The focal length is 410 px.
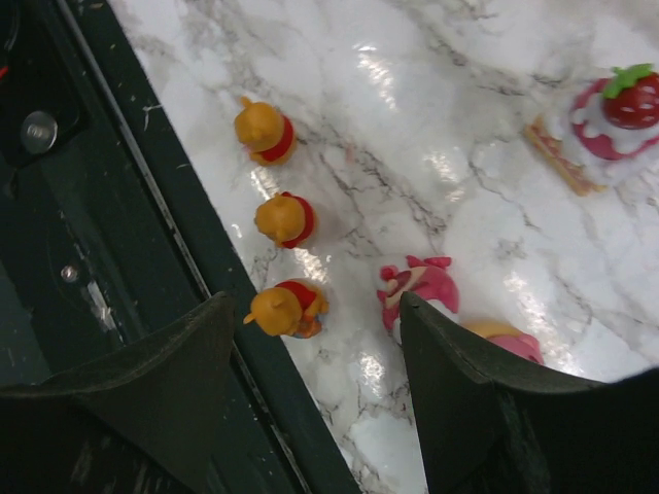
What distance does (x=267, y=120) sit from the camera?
210 millimetres

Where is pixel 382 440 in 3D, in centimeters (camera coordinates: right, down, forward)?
(2.9, 11.2, 23.5)

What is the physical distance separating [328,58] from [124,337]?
0.737ft

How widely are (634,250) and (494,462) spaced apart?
7.78 inches

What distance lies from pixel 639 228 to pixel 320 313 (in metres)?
0.178

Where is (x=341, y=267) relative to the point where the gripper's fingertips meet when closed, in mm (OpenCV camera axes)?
(11, -9, 92)

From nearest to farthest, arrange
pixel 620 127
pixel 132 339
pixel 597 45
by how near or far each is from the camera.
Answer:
1. pixel 620 127
2. pixel 597 45
3. pixel 132 339

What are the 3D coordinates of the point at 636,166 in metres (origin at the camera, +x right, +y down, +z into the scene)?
(0.140, -0.038, 0.183)

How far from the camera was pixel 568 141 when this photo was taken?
0.188 metres

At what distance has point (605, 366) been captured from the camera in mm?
211

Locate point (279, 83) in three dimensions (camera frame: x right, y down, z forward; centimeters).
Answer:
(-3.3, -10.3, 25.2)

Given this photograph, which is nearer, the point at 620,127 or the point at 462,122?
the point at 620,127

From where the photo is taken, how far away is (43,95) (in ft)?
0.921

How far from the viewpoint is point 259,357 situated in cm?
25.4

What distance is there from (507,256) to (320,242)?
10.6 cm

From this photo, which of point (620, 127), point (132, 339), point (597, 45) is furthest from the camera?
point (132, 339)

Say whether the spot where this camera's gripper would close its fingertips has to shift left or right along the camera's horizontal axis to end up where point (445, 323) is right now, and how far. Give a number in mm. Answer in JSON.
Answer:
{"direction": "right", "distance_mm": 36}

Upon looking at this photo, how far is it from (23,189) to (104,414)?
0.299m

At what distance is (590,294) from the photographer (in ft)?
0.698

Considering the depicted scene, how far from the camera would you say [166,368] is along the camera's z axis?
3.45 inches

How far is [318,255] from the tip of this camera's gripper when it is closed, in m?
0.097

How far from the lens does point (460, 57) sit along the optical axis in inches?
9.01

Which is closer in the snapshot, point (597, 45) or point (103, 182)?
point (597, 45)

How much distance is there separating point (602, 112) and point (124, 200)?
10.86 inches

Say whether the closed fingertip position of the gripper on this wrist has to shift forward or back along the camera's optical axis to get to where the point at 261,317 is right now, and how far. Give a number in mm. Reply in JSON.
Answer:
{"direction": "forward", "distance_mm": 53}

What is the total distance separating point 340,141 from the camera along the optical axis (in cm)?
24.3
